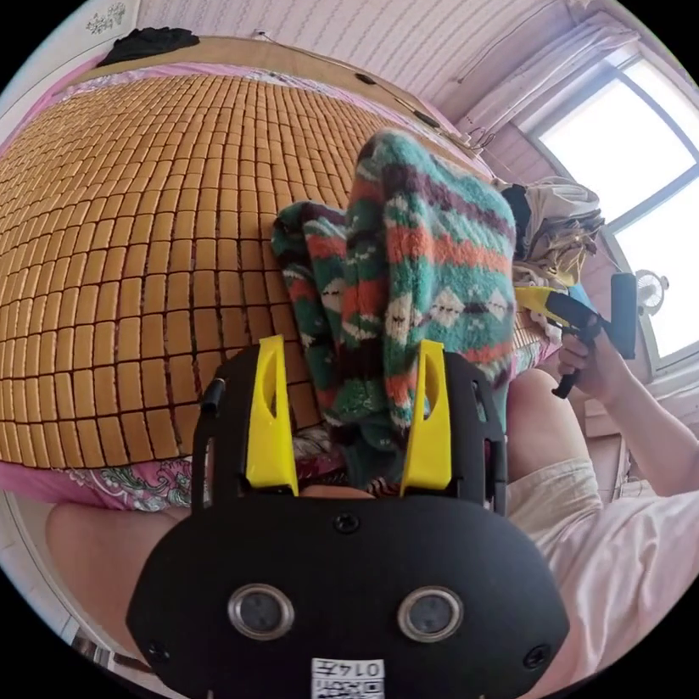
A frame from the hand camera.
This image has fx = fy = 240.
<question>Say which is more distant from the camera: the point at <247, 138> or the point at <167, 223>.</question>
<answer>point at <247, 138></answer>
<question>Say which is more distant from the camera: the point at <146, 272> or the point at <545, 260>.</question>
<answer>point at <545, 260></answer>
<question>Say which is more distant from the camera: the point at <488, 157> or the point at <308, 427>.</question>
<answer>point at <488, 157></answer>
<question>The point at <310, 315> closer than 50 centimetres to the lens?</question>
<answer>yes</answer>
